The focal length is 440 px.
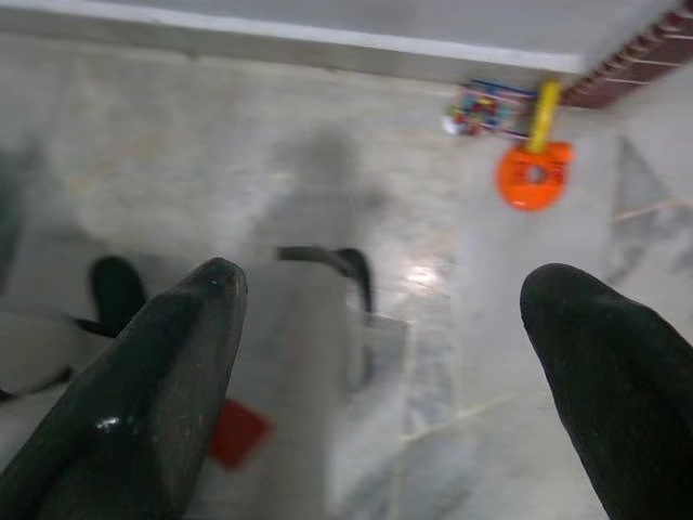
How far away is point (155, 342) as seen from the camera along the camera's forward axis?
64 mm

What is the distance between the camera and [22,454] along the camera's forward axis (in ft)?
0.180

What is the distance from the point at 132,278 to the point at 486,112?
1.806ft

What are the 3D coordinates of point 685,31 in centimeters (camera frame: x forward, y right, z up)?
(36.4, 28.4, 18.8)

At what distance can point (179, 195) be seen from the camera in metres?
0.632

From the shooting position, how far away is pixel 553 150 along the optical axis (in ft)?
1.874

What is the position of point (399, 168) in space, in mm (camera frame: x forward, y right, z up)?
(605, 74, 123)

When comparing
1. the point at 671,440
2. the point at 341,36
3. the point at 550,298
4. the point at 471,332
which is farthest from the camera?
the point at 471,332

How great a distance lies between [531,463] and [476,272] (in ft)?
0.910

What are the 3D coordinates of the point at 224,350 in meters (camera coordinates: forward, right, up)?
(0.087, -0.024, -0.018)

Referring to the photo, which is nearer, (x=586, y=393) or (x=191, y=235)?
(x=586, y=393)

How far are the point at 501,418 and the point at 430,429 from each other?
0.100 m

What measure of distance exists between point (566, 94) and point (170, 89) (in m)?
0.534

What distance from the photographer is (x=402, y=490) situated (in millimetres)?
625

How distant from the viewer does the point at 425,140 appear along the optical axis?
1.963 ft

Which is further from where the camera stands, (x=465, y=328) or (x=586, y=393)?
(x=465, y=328)

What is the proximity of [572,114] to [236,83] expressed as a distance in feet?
1.512

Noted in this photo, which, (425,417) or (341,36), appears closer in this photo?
(341,36)

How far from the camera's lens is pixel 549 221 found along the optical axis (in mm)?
594

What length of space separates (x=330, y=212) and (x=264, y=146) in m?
0.132

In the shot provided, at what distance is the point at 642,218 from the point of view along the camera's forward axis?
0.587 m

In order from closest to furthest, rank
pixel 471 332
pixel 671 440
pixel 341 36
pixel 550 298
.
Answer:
pixel 671 440, pixel 550 298, pixel 341 36, pixel 471 332

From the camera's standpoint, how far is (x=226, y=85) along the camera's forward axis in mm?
617
